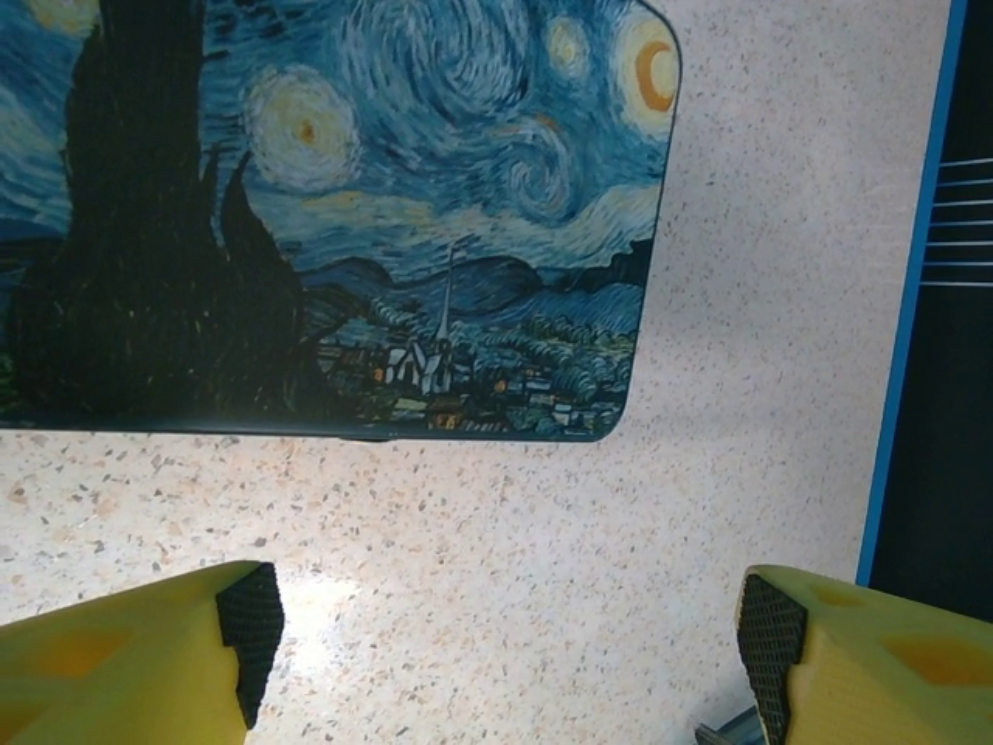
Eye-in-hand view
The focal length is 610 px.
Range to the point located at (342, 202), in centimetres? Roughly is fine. The point located at (342, 202) sits 12 centimetres from the camera.
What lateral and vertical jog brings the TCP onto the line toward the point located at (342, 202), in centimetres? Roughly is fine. The alignment correction needed for the point located at (342, 202) in the tool frame is 3 centimetres to the left and 5 centimetres up.
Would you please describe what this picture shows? The picture shows two yellow gripper fingers above a pale speckled surface, on which lies a flat item with rounded corners printed with a swirling night-sky painting, beside a dark area with a blue edge.
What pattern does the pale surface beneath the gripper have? The pale surface has a speckled pattern of small brown, orange and grey flecks.
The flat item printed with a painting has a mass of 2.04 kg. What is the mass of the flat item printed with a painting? The mass of the flat item printed with a painting is 2.04 kg.
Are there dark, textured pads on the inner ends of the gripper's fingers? Yes, each gripper finger has a dark, textured pad on its inner end.
